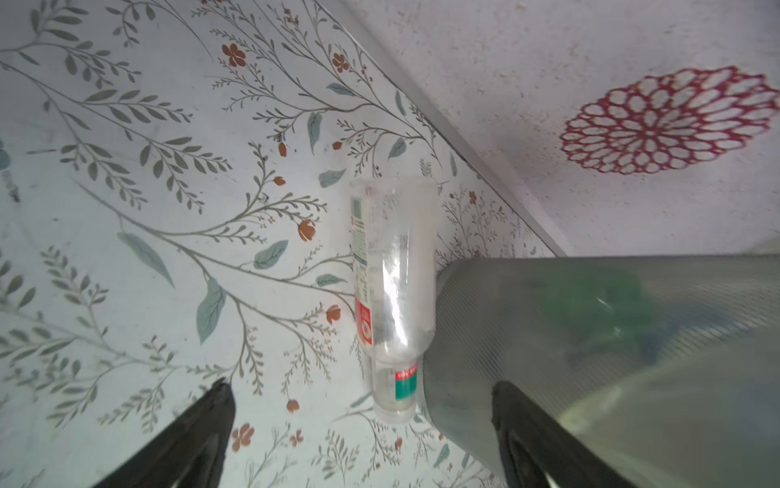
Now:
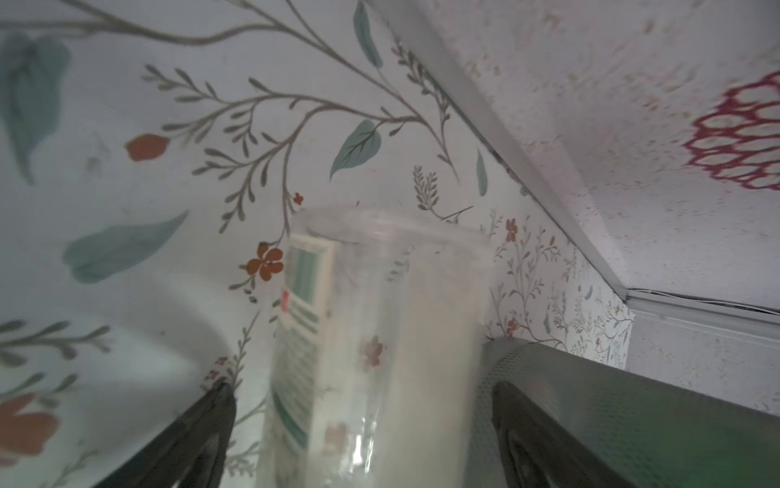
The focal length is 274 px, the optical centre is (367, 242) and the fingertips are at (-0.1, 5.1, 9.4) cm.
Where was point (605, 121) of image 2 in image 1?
[519, 138]
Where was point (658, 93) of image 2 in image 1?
[537, 123]
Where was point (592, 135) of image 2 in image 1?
[514, 145]
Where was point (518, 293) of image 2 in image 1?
[480, 235]
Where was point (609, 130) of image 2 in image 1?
[522, 143]
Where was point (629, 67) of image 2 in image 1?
[520, 111]
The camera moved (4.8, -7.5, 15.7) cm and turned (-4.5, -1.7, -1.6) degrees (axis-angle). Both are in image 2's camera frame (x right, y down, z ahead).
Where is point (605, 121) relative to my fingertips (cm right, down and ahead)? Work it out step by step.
In image 1: (519, 138)
Lens distortion: small
Without the rotation = (519, 138) rotated by (4.5, 1.7, 1.6) degrees = (539, 115)
Shift in x = 539 − 605 = -66 px
Pixels from centre = 539 − 367 = 172 px
Depth = (focal length × move right − pixels from centre × move ahead) / shift = (274 × 4.8 − 172 × 15.7) / (-66) = (1315.2 − 2700.4) / (-66) = -1385.2 / (-66) = 21.0 cm
Right of the camera ≈ 18.5 cm
Down from the camera ≈ -8.6 cm
From the fingertips = (right, down, depth) − fingertips = (18.5, -8.6, 21.0) − (-0.1, 5.1, 9.4) = (18.6, -13.7, 11.6) cm
Between the fingers? no
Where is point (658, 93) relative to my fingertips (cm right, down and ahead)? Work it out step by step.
In image 1: (537, 123)
Lens distortion: small
Without the rotation = (537, 123) rotated by (4.5, 1.7, 1.6) degrees = (559, 99)
Shift in x = 559 − 658 = -99 px
Pixels from centre = 559 − 367 = 192 px
Depth = (focal length × move right − pixels from centre × move ahead) / shift = (274 × 4.8 − 192 × 15.7) / (-99) = (1315.2 − 3014.4) / (-99) = -1699.2 / (-99) = 17.2 cm
Right of the camera ≈ 18.4 cm
Down from the camera ≈ -8.8 cm
From the fingertips = (right, down, depth) − fingertips = (18.4, -8.8, 17.2) − (-0.1, 5.1, 9.4) = (18.5, -13.9, 7.8) cm
Between the fingers? no
